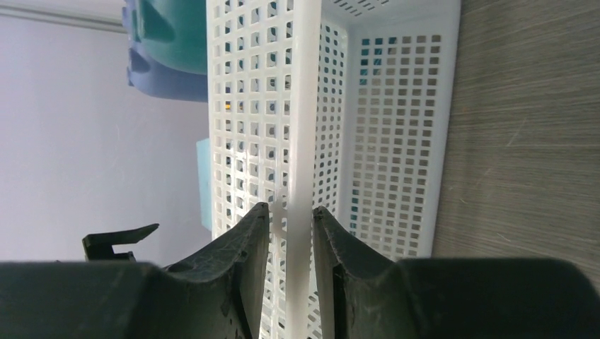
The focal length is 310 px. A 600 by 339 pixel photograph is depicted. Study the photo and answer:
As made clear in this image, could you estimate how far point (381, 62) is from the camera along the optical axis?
0.30 metres

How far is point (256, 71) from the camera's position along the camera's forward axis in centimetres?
14.3

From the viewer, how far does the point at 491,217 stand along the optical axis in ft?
0.94

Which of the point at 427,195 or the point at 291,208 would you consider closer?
the point at 291,208

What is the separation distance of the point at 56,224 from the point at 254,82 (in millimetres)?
992

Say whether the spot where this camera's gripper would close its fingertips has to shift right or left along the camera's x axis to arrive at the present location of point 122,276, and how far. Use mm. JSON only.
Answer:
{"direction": "left", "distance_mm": 16}

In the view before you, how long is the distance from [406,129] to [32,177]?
978mm

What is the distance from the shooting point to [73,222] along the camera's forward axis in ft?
2.90

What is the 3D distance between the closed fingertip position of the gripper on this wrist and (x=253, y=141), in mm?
38

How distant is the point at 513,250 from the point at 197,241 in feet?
3.23

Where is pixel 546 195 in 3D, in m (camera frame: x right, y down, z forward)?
(0.203, 0.018, 0.245)

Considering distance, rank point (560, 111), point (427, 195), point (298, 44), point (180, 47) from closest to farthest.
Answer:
point (298, 44)
point (560, 111)
point (180, 47)
point (427, 195)

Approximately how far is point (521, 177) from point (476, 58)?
0.12 meters

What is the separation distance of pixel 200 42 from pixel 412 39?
0.21 m

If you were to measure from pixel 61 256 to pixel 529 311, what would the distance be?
3.684ft

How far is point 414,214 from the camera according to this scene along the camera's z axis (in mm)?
334

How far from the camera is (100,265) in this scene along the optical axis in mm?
34

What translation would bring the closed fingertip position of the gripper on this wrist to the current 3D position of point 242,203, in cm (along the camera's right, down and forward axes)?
(-2.7, -0.1, 1.9)

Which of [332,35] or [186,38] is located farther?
[186,38]

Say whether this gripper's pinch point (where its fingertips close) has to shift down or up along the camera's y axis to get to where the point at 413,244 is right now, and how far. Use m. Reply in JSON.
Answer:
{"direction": "down", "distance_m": 0.062}

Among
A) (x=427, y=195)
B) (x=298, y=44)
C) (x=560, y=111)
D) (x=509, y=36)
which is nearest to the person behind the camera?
(x=298, y=44)

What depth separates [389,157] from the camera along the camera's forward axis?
318mm

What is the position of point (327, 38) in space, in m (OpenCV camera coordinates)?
(0.025, -0.110, 0.249)

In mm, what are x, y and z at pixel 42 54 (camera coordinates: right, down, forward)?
(-679, -319, 809)

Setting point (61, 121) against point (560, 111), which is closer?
point (560, 111)

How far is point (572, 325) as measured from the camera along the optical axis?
0.03 meters

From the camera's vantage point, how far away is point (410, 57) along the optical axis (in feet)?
0.98
